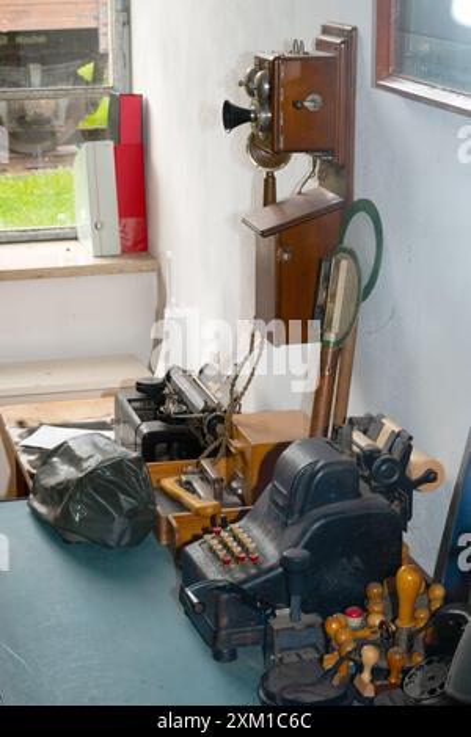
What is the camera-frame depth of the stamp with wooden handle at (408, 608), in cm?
197.9
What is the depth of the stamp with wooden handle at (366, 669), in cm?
194.5
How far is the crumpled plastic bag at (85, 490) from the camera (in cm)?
250.0
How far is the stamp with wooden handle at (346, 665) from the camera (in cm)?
194.3
